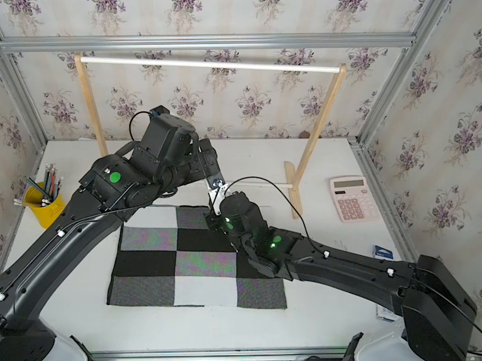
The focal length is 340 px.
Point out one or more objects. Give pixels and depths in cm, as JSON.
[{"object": "coloured pencils bunch", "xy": [48, 194], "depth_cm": 95.7}]
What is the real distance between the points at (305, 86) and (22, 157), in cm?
98.3
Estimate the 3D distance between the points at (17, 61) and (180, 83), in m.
0.506
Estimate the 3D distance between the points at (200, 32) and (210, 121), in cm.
32.7
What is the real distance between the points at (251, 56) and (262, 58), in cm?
3.7
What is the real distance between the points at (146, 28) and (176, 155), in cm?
62.7
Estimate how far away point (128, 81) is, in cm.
110.8
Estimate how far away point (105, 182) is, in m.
0.441
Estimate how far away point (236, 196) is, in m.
0.631
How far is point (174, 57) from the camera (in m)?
1.040
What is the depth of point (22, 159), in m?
1.149
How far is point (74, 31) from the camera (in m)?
0.975
